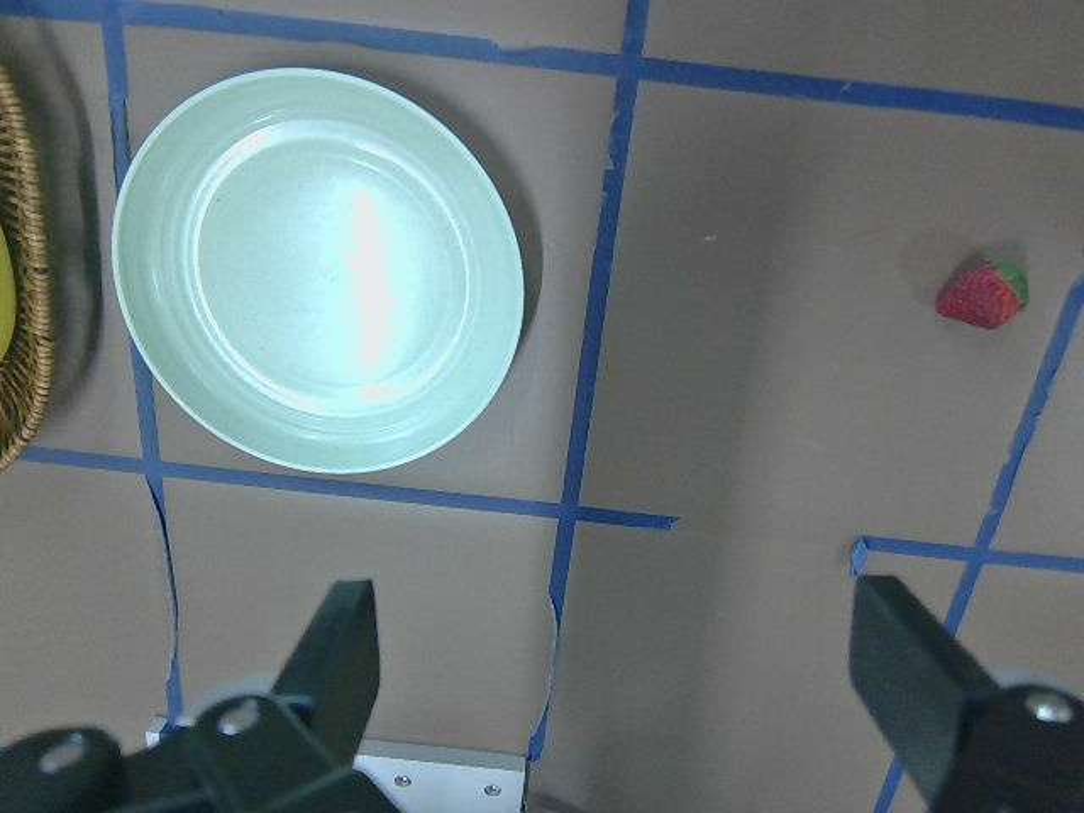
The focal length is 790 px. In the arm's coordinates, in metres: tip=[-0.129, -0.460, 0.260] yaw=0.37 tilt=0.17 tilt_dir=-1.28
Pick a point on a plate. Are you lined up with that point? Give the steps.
Plate: at (317, 271)
Where the gripper would land: (595, 292)
Gap right in the image ≈ -0.137 m
Gap up in the image ≈ 0.014 m
Image right, in the arm's axes = (cos(yaw), sin(yaw)) = (cos(0.37), sin(0.37)) = (0.932, 0.362)
Image up, in the arm's axes = (-sin(yaw), cos(yaw)) = (-0.362, 0.932)
Move = gap right × image right + gap up × image up = -0.137 × (0.932, 0.362) + 0.014 × (-0.362, 0.932) = (-0.133, -0.037) m
Goal = tip + move = (-0.129, -0.460) + (-0.133, -0.037) = (-0.262, -0.497) m
Distance to move = √((-0.133)² + (-0.037)²) = 0.138 m
Lined up (within 0.02 m)? 0.138 ≥ 0.02, so no
